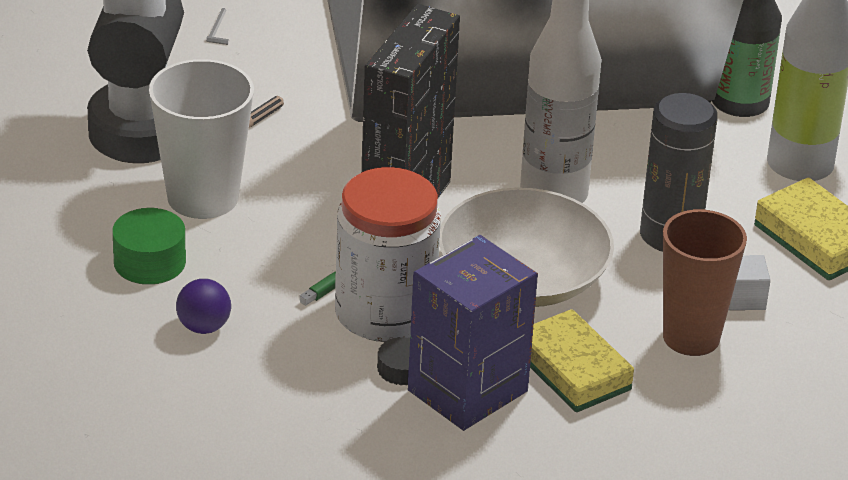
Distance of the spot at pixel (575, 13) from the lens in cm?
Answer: Around 221 centimetres
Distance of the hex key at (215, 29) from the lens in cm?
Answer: Around 251 centimetres
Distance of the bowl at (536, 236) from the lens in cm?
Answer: Around 227 centimetres
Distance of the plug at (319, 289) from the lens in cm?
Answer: Around 220 centimetres
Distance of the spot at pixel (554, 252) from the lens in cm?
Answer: Around 226 centimetres
